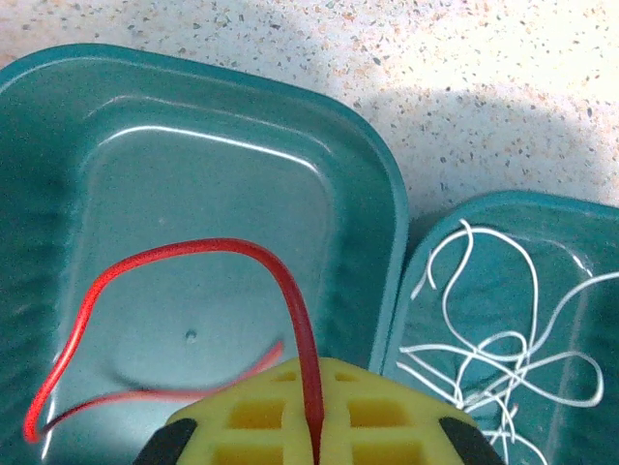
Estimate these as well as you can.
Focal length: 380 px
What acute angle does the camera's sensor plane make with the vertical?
about 81 degrees
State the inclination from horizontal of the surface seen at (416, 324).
about 0 degrees
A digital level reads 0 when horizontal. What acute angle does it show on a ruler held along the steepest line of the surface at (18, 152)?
about 83 degrees
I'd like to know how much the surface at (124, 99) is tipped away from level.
about 81 degrees
